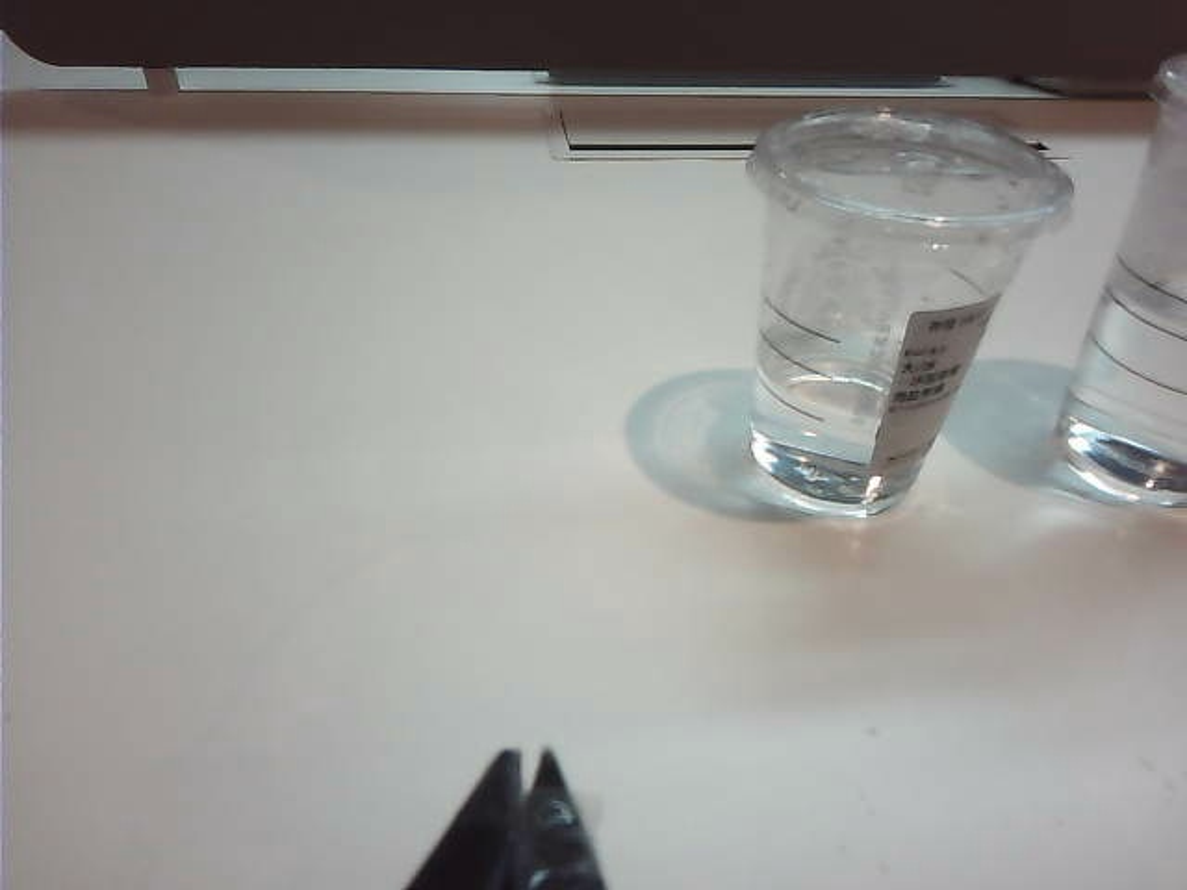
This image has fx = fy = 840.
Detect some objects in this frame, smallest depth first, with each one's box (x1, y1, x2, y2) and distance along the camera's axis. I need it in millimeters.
1. clear plastic cup: [747, 109, 1072, 515], 238 mm
2. clear plastic cup: [1059, 56, 1187, 506], 312 mm

